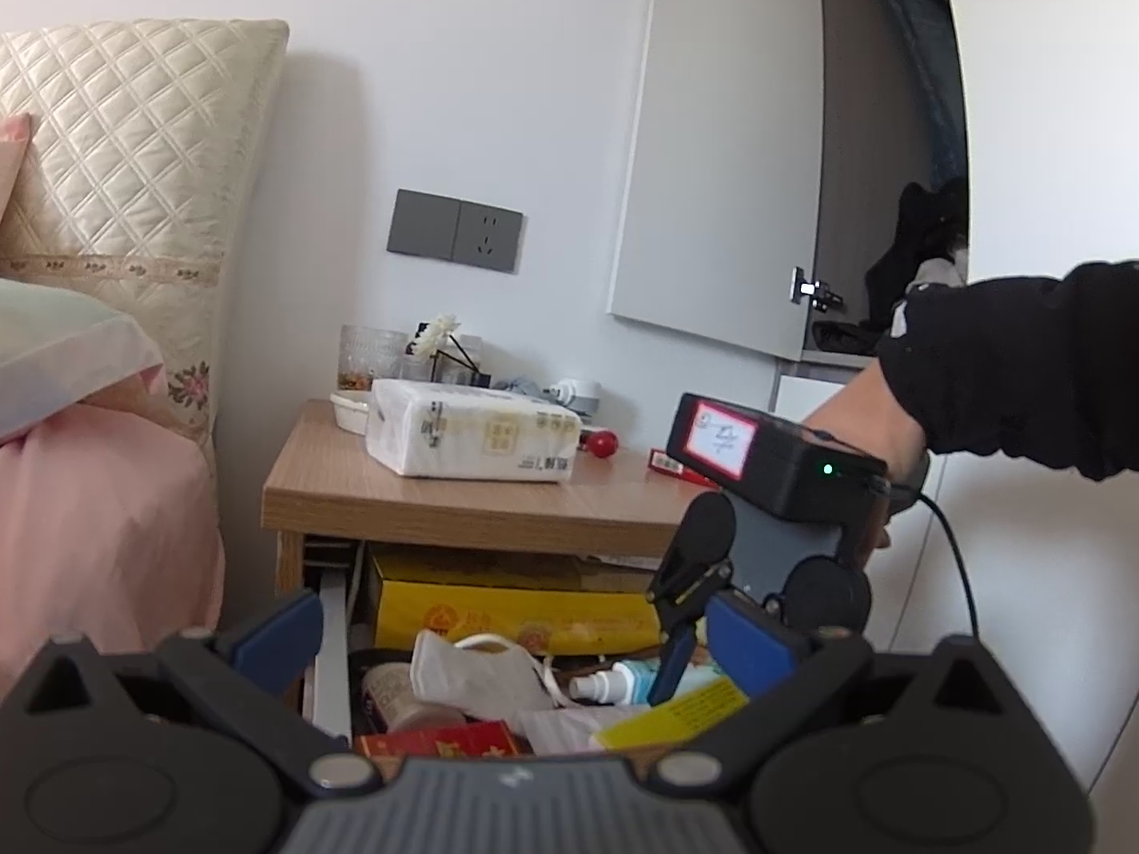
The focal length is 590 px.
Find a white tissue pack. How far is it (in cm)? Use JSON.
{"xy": [425, 429], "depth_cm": 37.4}
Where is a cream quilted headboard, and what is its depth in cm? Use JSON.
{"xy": [149, 115], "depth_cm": 47.5}
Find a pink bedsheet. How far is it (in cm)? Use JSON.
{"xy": [87, 527], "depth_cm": 28.7}
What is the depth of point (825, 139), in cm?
82.1
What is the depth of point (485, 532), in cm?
34.5
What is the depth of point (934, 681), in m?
0.07
